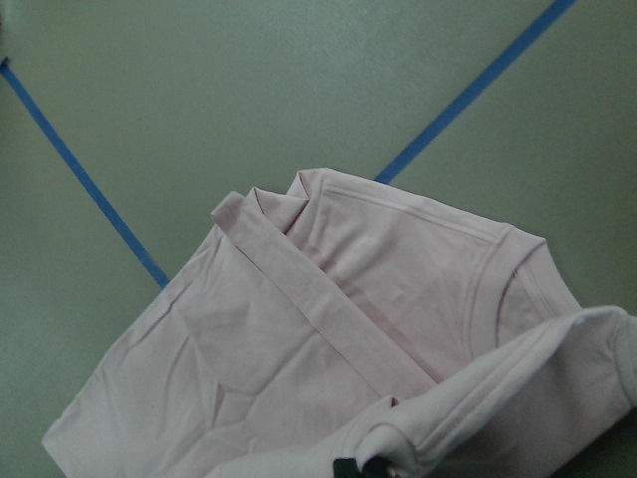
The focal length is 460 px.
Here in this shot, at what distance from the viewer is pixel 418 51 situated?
0.322 m

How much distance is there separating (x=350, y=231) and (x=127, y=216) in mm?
190

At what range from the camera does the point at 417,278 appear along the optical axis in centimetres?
30.7

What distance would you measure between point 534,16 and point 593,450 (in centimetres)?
27.4

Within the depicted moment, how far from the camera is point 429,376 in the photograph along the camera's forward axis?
0.973 feet

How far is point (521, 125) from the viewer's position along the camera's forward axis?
0.299 metres

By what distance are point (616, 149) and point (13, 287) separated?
0.483m

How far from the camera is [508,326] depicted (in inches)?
11.39

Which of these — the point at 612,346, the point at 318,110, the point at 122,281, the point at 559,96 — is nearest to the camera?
the point at 612,346

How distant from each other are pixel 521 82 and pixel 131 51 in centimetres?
31.1

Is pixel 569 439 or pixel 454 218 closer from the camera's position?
pixel 569 439

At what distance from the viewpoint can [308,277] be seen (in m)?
0.324

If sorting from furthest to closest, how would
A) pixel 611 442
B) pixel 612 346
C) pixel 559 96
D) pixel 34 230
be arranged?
1. pixel 34 230
2. pixel 559 96
3. pixel 611 442
4. pixel 612 346

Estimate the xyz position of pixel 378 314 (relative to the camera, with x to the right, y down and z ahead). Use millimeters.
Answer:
(40, 52, 312)

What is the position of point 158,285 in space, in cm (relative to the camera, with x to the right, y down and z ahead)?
(-12.8, 3.8, 36.6)

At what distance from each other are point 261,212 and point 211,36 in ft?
0.504

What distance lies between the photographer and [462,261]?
29.9 centimetres

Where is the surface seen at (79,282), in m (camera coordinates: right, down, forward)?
(-0.203, 0.038, 0.388)

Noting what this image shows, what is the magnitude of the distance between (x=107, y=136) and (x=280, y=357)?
0.238 metres

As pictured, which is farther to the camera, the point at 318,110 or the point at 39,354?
the point at 39,354

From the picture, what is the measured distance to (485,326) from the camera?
11.53 inches

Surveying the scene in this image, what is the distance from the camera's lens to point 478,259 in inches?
11.66
